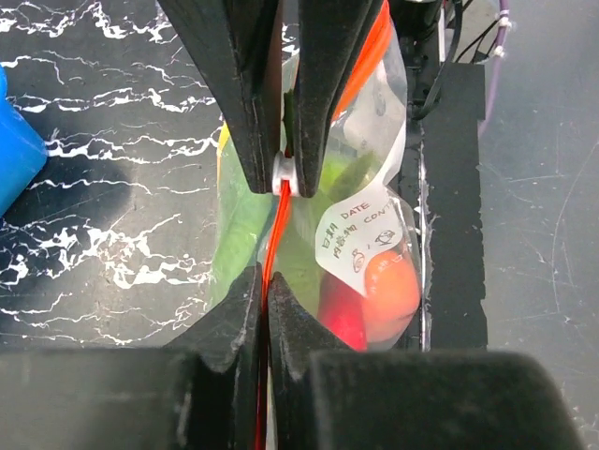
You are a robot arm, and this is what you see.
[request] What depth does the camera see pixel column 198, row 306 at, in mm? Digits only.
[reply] 376
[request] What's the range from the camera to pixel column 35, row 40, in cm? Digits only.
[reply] 45.2
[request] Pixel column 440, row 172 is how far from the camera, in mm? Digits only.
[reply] 405
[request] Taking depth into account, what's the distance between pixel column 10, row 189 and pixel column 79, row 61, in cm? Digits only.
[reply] 16.9
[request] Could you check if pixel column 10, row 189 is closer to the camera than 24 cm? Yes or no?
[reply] No.
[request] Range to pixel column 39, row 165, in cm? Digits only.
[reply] 40.3
